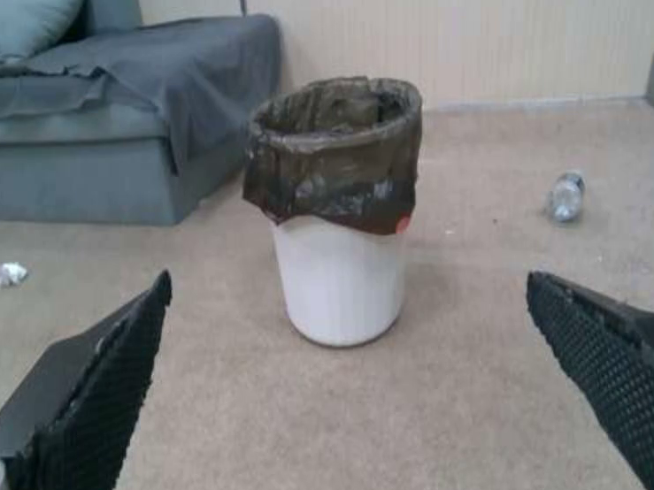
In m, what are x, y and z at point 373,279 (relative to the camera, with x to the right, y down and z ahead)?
(0.069, 0.040, 0.643)

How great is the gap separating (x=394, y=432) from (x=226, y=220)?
2.256 ft

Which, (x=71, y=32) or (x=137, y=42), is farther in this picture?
(x=71, y=32)

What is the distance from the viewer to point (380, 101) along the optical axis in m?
0.72

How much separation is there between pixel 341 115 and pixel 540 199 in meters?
0.51

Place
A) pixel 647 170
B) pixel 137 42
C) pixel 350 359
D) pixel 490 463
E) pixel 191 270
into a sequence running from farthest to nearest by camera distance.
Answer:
pixel 137 42, pixel 647 170, pixel 191 270, pixel 350 359, pixel 490 463

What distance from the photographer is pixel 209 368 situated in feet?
2.25

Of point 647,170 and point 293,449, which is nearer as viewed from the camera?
point 293,449

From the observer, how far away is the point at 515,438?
0.53m

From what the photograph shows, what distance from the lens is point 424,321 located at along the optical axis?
28.08 inches

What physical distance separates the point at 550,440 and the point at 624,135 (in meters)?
0.97

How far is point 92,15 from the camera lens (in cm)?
166.8

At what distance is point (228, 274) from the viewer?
903mm

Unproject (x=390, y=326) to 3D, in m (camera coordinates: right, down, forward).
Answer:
(0.104, 0.101, 0.712)

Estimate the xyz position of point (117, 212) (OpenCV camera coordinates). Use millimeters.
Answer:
(-562, -64, 1154)

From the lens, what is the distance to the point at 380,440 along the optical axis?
0.55 meters

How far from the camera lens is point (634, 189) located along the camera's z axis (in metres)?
0.98

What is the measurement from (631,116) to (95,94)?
1483 mm

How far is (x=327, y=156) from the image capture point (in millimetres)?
554

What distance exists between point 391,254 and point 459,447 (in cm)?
21.8

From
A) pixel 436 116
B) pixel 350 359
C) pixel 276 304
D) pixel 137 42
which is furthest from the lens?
pixel 436 116

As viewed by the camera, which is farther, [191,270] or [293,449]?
[191,270]

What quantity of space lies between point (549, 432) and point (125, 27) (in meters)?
1.75
